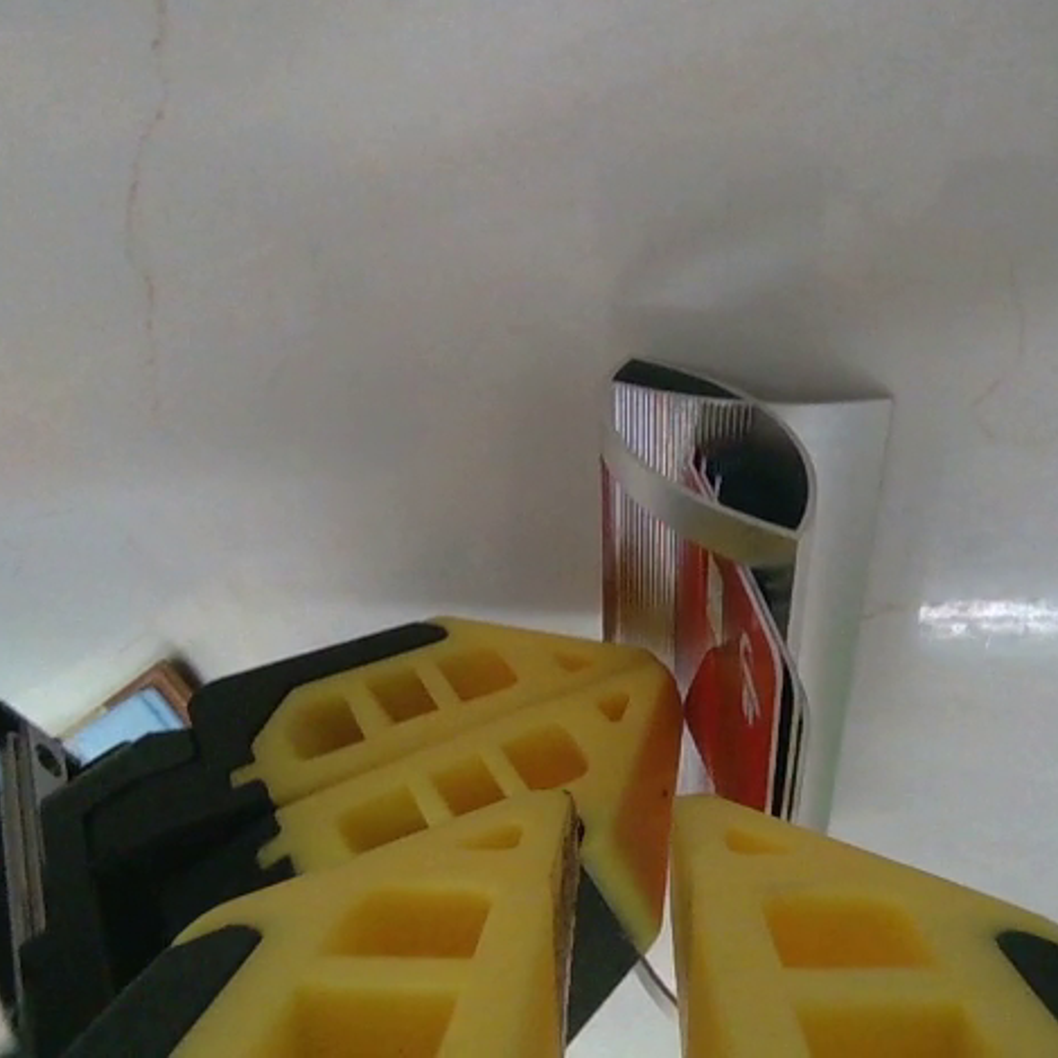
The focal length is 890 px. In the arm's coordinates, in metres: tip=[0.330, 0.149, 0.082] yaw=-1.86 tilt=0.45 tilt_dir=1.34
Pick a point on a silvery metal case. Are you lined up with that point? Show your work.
Silvery metal case: pixel (754, 635)
Spot straight below the gripper: (725, 671)
Offset right in the picture ≈ 0.004 m
Offset up in the picture ≈ 0.008 m
Picture right, in the arm's axes = (cos(yaw), sin(yaw)) = (cos(-1.86), sin(-1.86)) = (-0.285, -0.958)
Picture up, in the arm's axes = (-sin(yaw), cos(yaw)) = (0.958, -0.285)
Move = offset right · picture right + offset up · picture up = 0.004 · (-0.285, -0.958) + 0.008 · (0.958, -0.285) = (0.007, -0.006) m
New position = tip + move = (0.330, 0.149) + (0.007, -0.006) = (0.337, 0.143) m
Length of the move = √(0.007² + (-0.006)²) = 0.009 m
Lined up (within 0.02 m)? 0.009 < 0.02, so yes
